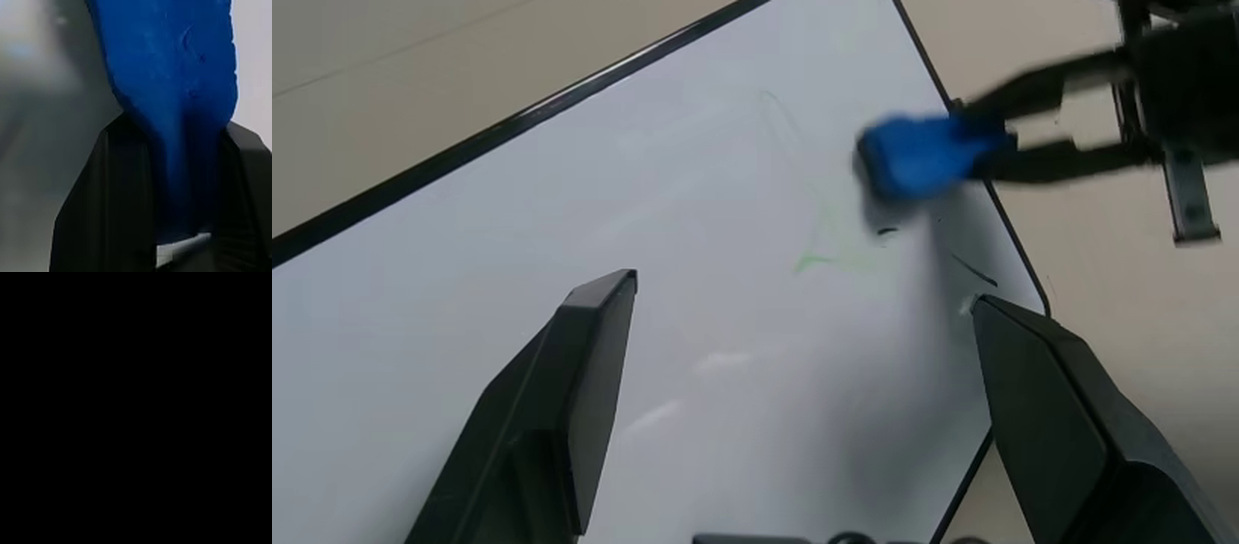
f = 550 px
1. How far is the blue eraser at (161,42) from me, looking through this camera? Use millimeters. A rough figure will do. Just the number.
121
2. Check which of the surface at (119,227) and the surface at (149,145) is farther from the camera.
surface at (149,145)
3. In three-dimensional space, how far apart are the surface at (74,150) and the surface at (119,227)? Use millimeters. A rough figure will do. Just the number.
73
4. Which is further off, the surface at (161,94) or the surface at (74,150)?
surface at (74,150)
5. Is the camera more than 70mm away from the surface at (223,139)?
yes
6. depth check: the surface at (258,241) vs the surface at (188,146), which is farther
surface at (188,146)
